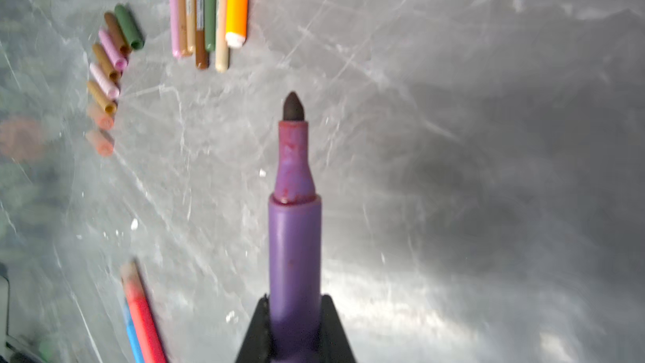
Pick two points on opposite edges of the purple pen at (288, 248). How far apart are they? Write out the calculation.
Real size ≈ 1.3 cm
Opposite edges: (269, 248), (320, 248)
Size in the image = 320 − 269 = 51 px
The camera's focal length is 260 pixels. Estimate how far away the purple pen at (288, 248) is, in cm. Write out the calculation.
Depth = focal length × real size ÷ size in the image = 260 × 1.3 ÷ 51 = 6.6 cm
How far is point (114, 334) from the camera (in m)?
0.300
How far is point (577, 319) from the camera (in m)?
0.117
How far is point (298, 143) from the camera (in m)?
0.067
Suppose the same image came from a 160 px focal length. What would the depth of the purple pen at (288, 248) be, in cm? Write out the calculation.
Depth = focal length × real size ÷ size in the image = 160 × 1.3 ÷ 51 = 4.1 cm
